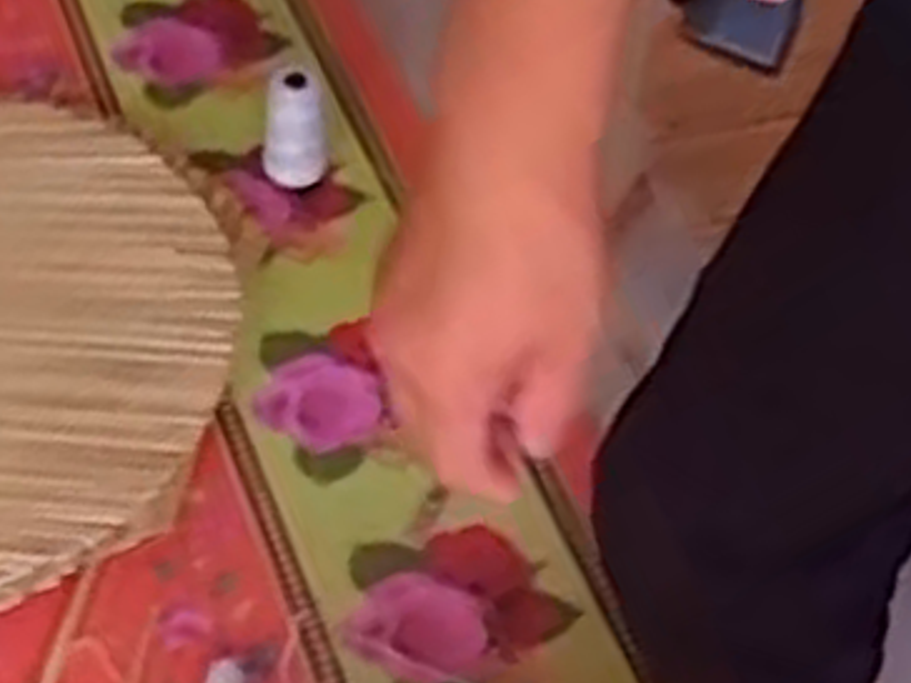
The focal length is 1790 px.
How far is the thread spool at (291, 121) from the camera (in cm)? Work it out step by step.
Edge pixels: (290, 66), (298, 191)
Actual size ≈ 10.8 cm
Apparent size = √((298 − 290)² + (191 − 66)²) = 125 px
Depth = focal length × actual size ÷ apparent size = 1790 × 10.8 ÷ 125 = 154.7 cm
